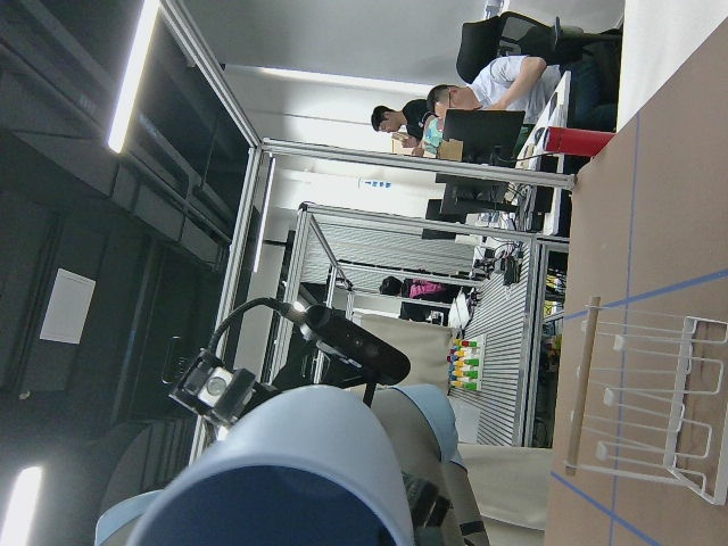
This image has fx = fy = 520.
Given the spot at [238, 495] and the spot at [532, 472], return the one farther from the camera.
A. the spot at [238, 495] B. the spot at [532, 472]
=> B. the spot at [532, 472]
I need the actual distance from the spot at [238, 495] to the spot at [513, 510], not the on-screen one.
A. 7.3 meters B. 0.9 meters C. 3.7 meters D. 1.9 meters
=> D. 1.9 meters
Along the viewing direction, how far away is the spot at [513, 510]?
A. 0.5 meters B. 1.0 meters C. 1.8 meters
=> C. 1.8 meters
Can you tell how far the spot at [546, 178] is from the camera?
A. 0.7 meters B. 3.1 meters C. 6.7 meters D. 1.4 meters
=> D. 1.4 meters
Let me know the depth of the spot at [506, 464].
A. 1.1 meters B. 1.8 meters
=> B. 1.8 meters
